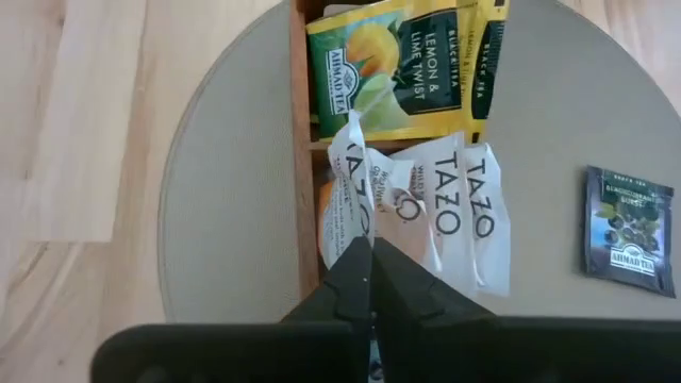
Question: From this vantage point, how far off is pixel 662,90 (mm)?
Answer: 266 millimeters

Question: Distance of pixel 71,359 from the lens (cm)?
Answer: 17.4 centimeters

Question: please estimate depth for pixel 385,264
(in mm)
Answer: 84 millimeters

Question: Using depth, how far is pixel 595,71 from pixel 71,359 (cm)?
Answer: 38.8 centimeters

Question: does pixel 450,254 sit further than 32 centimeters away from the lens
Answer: no

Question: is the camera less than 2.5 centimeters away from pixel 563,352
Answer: no

